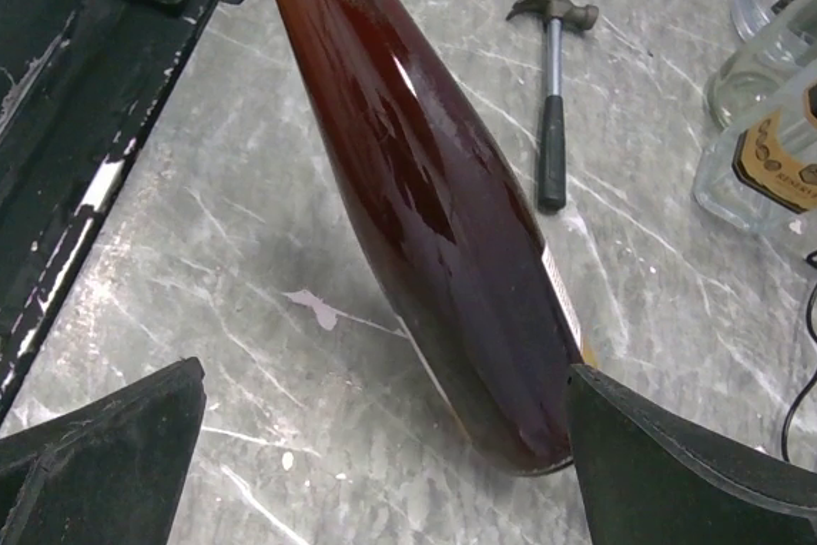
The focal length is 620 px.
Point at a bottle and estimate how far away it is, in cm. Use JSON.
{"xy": [456, 254], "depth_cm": 23.6}
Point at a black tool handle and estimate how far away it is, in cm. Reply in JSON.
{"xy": [549, 180], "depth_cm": 39.6}
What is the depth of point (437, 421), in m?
0.344
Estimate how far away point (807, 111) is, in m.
0.346
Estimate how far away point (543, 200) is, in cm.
39.6
